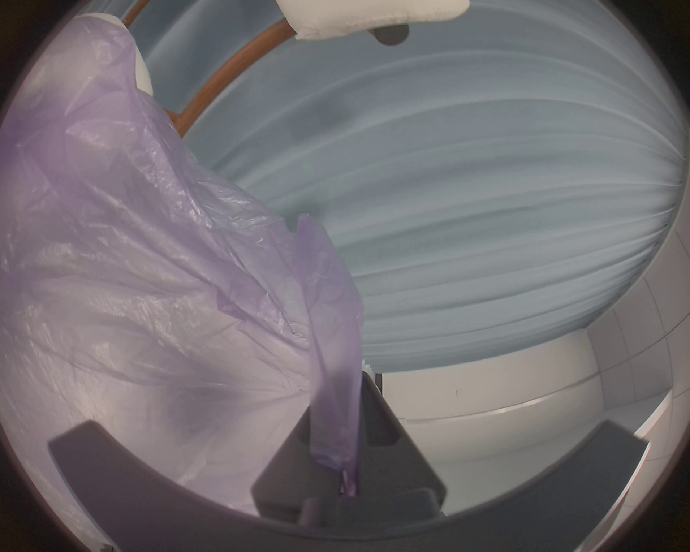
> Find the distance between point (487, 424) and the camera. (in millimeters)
Approximately 1322 millimeters.
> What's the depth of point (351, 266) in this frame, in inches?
25.0 inches.
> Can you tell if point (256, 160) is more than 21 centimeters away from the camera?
yes
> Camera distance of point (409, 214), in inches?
It's 16.2 inches away.
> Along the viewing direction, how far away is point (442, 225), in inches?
About 20.7 inches from the camera.
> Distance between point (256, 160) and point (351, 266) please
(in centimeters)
~42.5 centimeters
